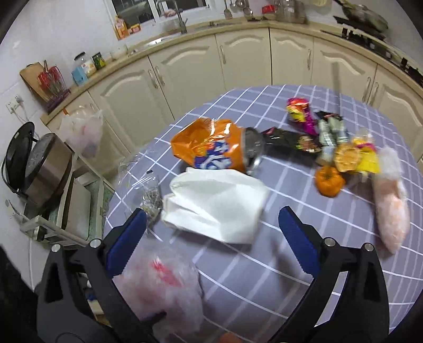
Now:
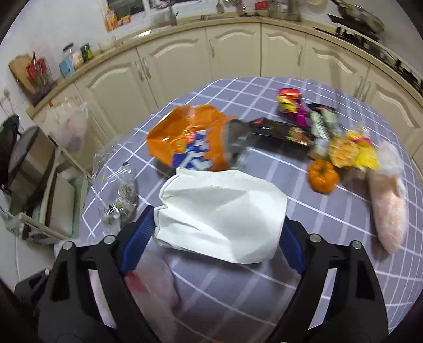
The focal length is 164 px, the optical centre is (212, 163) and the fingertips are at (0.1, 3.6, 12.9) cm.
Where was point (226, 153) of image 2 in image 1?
[243, 157]
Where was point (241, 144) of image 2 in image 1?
[256, 149]
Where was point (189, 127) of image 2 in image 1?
[209, 137]
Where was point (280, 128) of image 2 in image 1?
[290, 137]
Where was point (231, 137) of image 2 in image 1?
[247, 144]
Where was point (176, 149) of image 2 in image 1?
[197, 153]
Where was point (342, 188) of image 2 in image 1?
[347, 191]
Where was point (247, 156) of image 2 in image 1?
[261, 162]
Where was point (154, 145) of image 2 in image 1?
[178, 148]
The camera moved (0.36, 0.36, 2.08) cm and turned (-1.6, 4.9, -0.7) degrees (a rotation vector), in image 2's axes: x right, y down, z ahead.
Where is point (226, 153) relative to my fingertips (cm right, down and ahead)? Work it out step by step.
In image 1: (243, 157)
Lens distortion: small
Without the rotation = (243, 157) rotated by (1.6, -4.9, 0.7) degrees = (229, 153)
Disparity in x = 229 - 226 = 3 px, too small to triangulate
Depth ≈ 13.4 cm
Right of the camera = (x - centre x) × depth / focal length = (226 - 212) × 13.4 / 164 = 1.1 cm
Down from the camera = (y - centre y) × depth / focal length = (153 - 163) × 13.4 / 164 = -0.8 cm
Offset = (right, down, depth) - fingertips = (1.1, -0.8, 13.4) - (0.1, 3.6, 12.9) = (1.0, -4.4, 0.5) cm
Between the fingers? no
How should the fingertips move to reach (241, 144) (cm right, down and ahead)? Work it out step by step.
In image 1: (256, 149)
Lens distortion: small
Without the rotation = (256, 149) rotated by (1.6, -4.9, 0.7) degrees = (242, 145)
Disparity in x = 242 - 241 = 1 px, too small to triangulate
Depth ≈ 14.9 cm
Right of the camera = (x - centre x) × depth / focal length = (241 - 212) × 14.9 / 164 = 2.6 cm
Down from the camera = (y - centre y) × depth / focal length = (144 - 163) × 14.9 / 164 = -1.7 cm
Offset = (right, down, depth) - fingertips = (2.6, -1.7, 14.9) - (0.1, 3.6, 12.9) = (2.5, -5.3, 2.0) cm
Between the fingers? no
